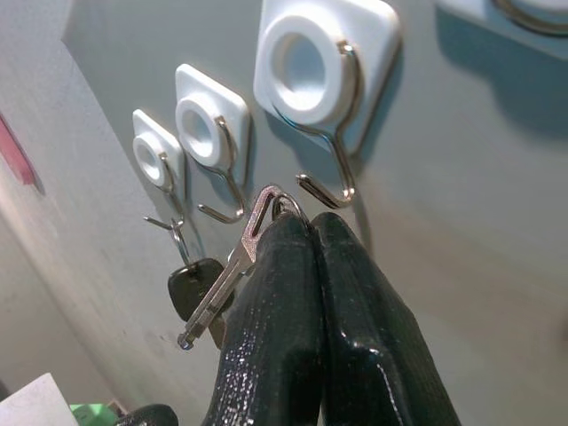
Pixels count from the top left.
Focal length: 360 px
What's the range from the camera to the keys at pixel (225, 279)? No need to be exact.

5 in

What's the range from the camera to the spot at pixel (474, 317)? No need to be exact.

4 in

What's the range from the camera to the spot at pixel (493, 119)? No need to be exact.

3 in

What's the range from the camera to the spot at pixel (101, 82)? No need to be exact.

8 in

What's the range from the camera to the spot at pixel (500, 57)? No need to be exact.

3 in

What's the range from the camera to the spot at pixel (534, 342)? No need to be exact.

4 in

